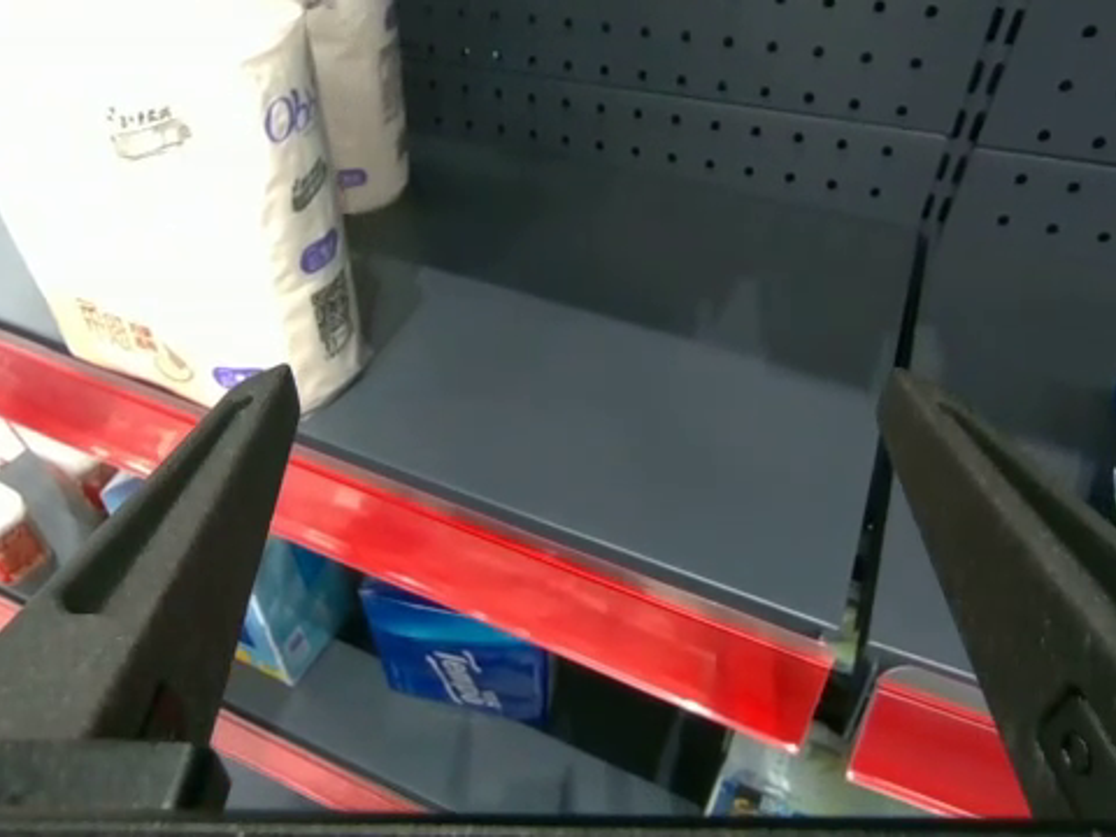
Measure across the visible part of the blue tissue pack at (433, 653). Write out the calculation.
Actual size ~ 14.2 cm
Edge pixels: (370, 628), (547, 699)
Apparent size = sqrt((547 - 370)**2 + (699 - 628)**2) = 191 px
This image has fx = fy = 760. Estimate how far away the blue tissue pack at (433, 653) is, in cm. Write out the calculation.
Depth = focal length * actual size / apparent size = 760 * 14.2 / 191 = 56.5 cm
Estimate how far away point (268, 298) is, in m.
0.302
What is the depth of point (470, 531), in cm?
30.8
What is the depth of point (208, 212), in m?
0.281
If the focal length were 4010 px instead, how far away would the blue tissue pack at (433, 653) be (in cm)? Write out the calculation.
Depth = focal length * actual size / apparent size = 4010 * 14.2 / 191 = 298.1 cm
